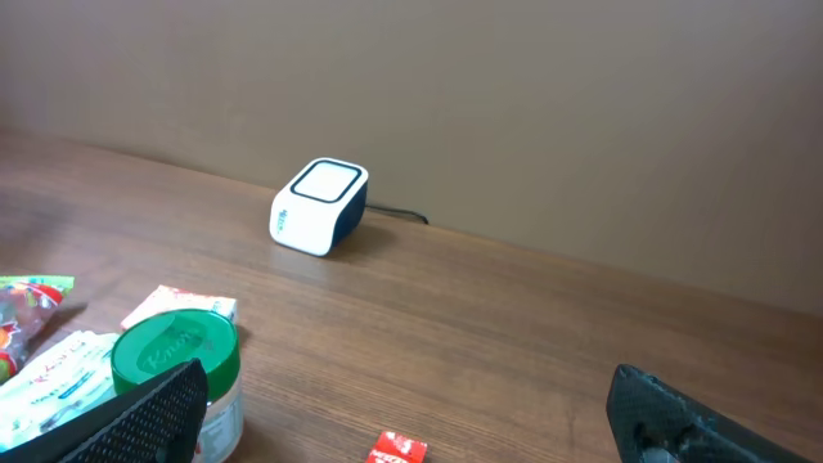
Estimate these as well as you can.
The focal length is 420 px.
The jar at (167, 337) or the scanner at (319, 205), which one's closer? The jar
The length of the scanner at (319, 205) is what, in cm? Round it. 15 cm
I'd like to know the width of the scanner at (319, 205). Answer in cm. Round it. 10 cm
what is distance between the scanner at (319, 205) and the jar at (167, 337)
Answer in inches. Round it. 11 in
